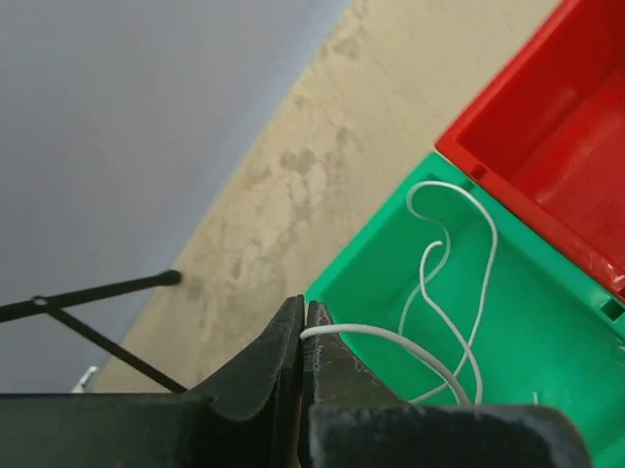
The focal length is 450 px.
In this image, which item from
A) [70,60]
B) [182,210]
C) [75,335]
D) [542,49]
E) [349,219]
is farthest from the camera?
[75,335]

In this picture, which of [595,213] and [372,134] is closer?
[595,213]

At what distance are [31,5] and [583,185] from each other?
17.06 inches

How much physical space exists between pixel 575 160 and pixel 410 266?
12.2cm

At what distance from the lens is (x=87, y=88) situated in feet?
1.384

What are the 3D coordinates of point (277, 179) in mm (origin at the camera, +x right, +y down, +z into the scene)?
(-35, -55, 452)

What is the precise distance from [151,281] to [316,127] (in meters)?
0.237

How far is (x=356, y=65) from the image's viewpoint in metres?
0.423

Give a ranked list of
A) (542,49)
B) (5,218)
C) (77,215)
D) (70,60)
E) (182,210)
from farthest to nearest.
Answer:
(182,210)
(77,215)
(5,218)
(70,60)
(542,49)

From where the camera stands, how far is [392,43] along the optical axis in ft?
1.312

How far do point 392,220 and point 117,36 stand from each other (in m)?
0.317

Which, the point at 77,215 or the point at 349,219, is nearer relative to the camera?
the point at 349,219

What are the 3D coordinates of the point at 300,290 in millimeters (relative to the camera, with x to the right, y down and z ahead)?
(-10, 50, 392)

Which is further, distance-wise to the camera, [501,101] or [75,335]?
[75,335]

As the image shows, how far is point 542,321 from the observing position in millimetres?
258

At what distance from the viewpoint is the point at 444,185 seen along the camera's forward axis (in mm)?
240

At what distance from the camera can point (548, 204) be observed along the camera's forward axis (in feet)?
0.893

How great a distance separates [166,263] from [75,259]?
9.8 cm

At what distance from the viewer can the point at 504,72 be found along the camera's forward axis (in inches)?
9.17

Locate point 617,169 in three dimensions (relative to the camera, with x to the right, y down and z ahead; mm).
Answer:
(179, -38, 253)

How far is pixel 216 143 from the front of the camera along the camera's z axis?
1.687ft

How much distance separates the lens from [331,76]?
0.441m

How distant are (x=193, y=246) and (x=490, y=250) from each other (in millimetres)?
338
